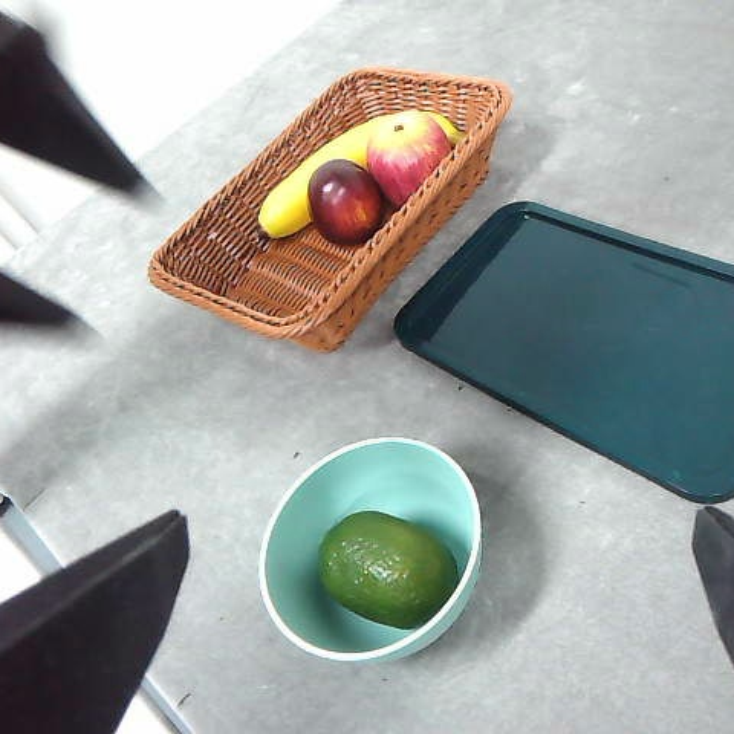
**Question:** What's the approach distance from the fingertips to the dark flat tray at (629, 343)? Round it.
**Answer:** That'd be 32 cm.

**Question:** What's the approach distance from the fingertips to the bowl at (289, 591)? Round it.
**Answer:** That'd be 19 cm.

**Question:** How big is the sideways gap from the hand to the dark flat tray at (629, 343), and which way? Round it.
**Answer:** It's 12 cm to the right.

**Question:** Horizontal and vertical move so the jaws point at the bowl at (289, 591)? Round it.
**Answer:** Roughly 8 cm to the left and 17 cm down.

